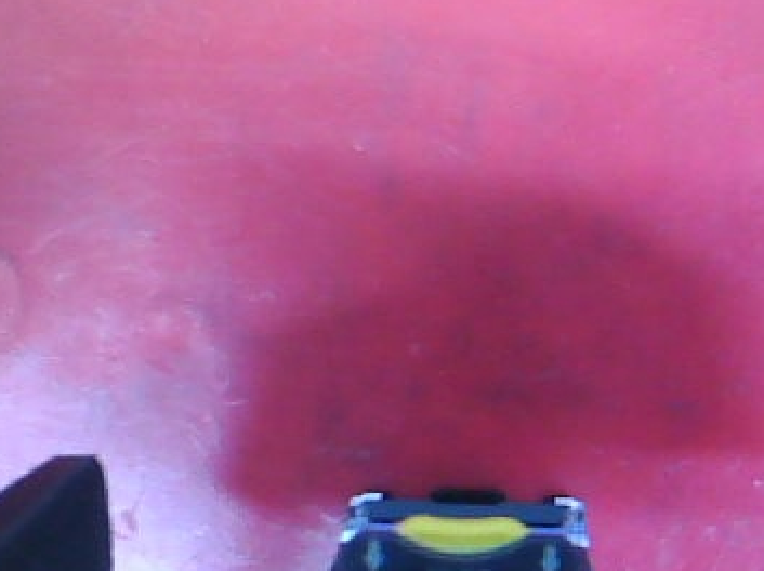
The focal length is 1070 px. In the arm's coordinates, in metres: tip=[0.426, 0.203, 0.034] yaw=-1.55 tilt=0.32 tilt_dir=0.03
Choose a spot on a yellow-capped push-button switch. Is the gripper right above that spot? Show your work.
Yellow-capped push-button switch: pixel (438, 535)
Spot straight below the gripper: (505, 509)
Offset right in the image ≈ -0.008 m
Offset up in the image ≈ -0.004 m
Image right, in the arm's axes = (cos(yaw), sin(yaw)) = (cos(-1.55), sin(-1.55)) = (0.021, -1.000)
Image up, in the arm's axes = (-sin(yaw), cos(yaw)) = (1.000, 0.021)
Move = offset right · image right + offset up · image up = -0.008 · (0.021, -1.000) + (-0.004) · (1.000, 0.021) = (-0.004, 0.008) m
Goal = tip + move = (0.426, 0.203) + (-0.004, 0.008) = (0.422, 0.211) m
Length of the move = √((-0.004)² + 0.008²) = 0.009 m
Lined up (within 0.02 m)? 0.009 < 0.02, so yes
